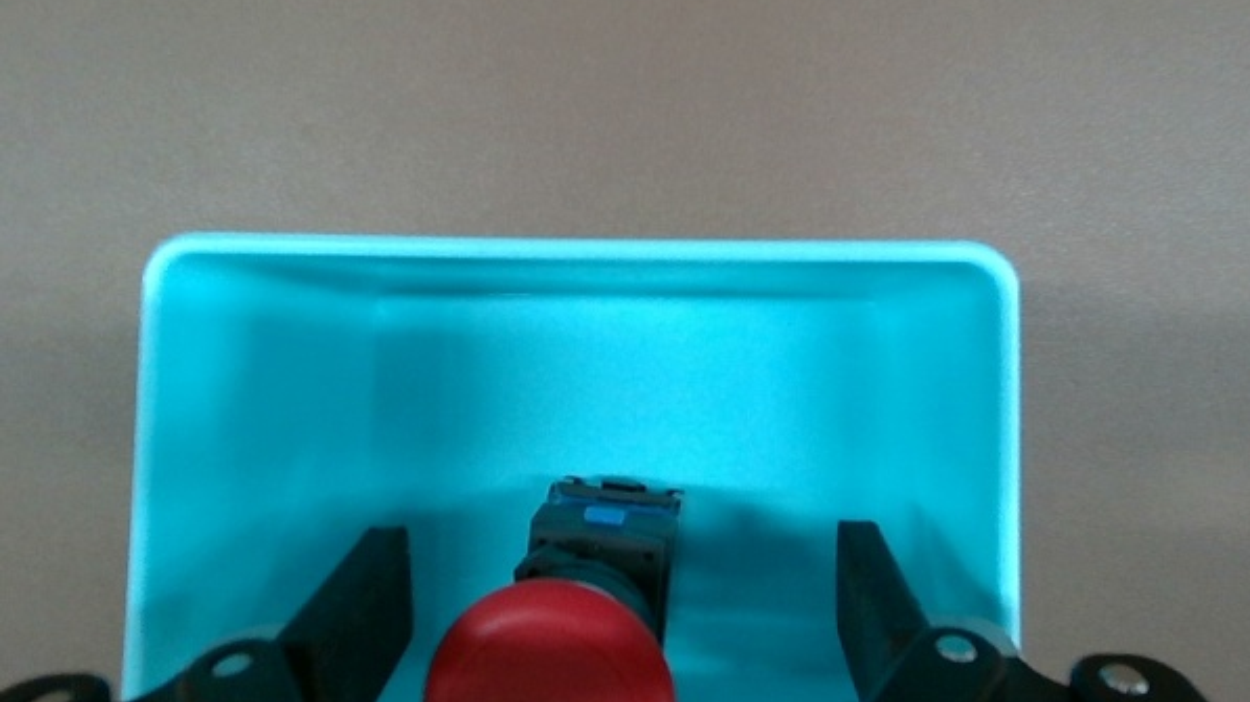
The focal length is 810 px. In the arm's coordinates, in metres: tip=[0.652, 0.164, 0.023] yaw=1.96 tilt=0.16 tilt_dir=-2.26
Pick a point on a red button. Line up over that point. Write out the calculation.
Red button: at (547, 659)
Going straight down, the gripper lands at: (625, 550)
Gap right in the image: about -0.006 m
Gap up in the image: about -0.001 m
Image right, in the arm's axes = (cos(yaw), sin(yaw)) = (cos(1.96), sin(1.96)) = (-0.379, 0.925)
Image up, in the arm's axes = (-sin(yaw), cos(yaw)) = (-0.925, -0.379)
Move = gap right * image right + gap up * image up = -0.006 * (-0.379, 0.925) + (-0.001) * (-0.925, -0.379) = (0.003, -0.005) m
Target = tip + move = (0.652, 0.164) + (0.003, -0.005) = (0.655, 0.159) m
Length of the move = sqrt(0.003^2 + (-0.005)^2) = 0.006 m
Lined up before the move (within 0.02 m)? 0.006 < 0.02, so yes
